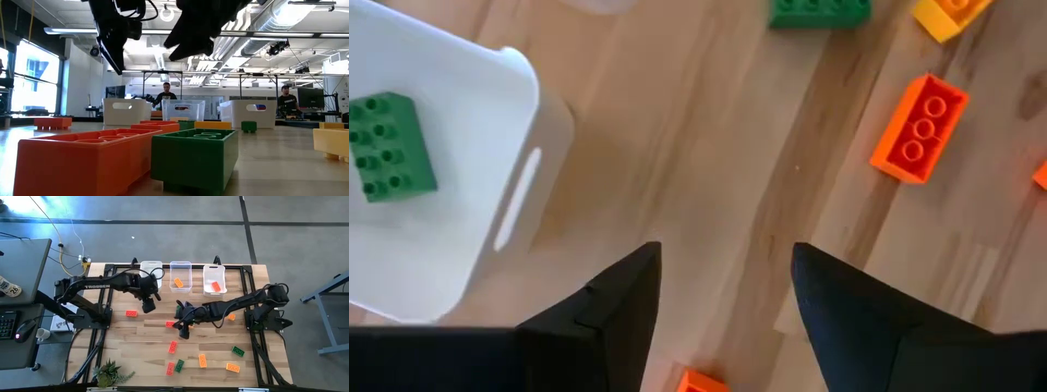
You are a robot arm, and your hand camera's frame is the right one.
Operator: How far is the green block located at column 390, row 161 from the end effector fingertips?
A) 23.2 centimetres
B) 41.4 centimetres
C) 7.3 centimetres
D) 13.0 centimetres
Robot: A) 23.2 centimetres
